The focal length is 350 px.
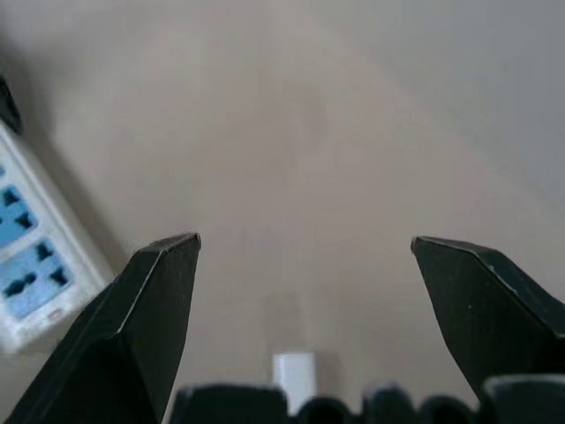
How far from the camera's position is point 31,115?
0.814 ft

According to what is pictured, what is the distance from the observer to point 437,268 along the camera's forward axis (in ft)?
0.296

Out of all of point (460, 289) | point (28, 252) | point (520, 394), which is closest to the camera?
point (520, 394)

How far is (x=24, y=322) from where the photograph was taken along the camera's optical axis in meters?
0.181

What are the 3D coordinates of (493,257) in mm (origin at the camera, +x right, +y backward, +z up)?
(46, -72, -10)

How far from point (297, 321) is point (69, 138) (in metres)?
0.202

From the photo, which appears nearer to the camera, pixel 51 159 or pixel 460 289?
pixel 460 289

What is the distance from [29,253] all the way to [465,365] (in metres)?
0.213

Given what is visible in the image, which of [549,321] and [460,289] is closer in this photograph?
[549,321]

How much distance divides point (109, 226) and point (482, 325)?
21.6 centimetres

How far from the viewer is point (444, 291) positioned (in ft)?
0.284

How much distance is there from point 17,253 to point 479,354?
22.0 cm

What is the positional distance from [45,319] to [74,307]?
15 mm

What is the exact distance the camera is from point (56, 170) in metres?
0.236

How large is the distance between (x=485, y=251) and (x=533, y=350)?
0.071 feet

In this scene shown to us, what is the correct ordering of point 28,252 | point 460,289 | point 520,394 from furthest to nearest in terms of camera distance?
point 28,252 → point 460,289 → point 520,394

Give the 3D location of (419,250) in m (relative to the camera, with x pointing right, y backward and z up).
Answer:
(0.041, -0.100, -0.011)

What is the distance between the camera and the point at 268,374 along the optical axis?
194 millimetres

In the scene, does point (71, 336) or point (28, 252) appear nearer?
point (71, 336)

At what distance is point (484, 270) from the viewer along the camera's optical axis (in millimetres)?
70

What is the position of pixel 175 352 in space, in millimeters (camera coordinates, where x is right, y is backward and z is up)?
(-23, -78, -32)

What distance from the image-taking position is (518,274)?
0.222 ft

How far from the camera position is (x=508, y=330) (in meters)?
0.065
